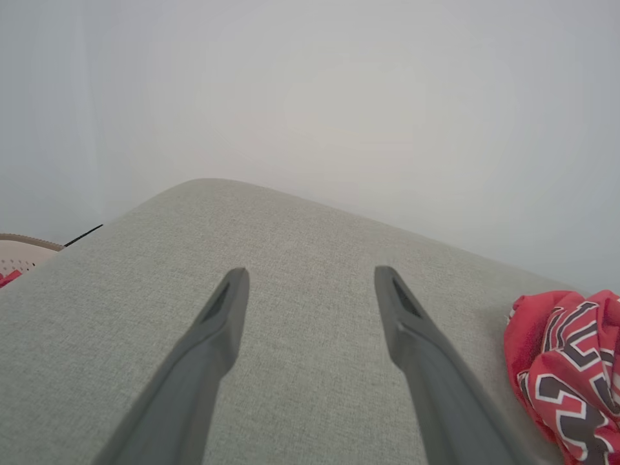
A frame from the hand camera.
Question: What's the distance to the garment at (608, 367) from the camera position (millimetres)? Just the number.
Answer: 199

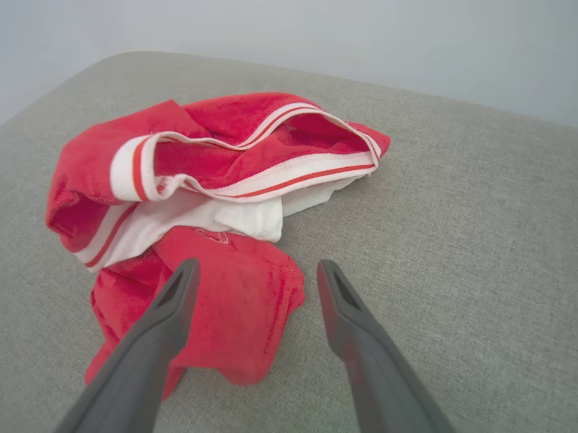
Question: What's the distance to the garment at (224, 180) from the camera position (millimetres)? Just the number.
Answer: 174

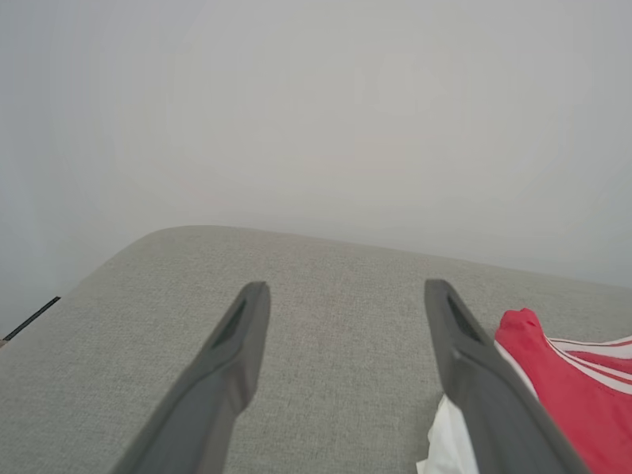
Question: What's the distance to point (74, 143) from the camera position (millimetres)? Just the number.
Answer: 670

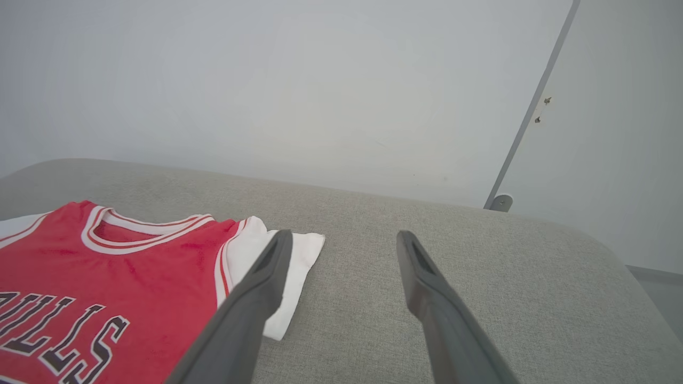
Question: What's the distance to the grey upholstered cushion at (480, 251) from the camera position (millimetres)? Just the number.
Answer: 330

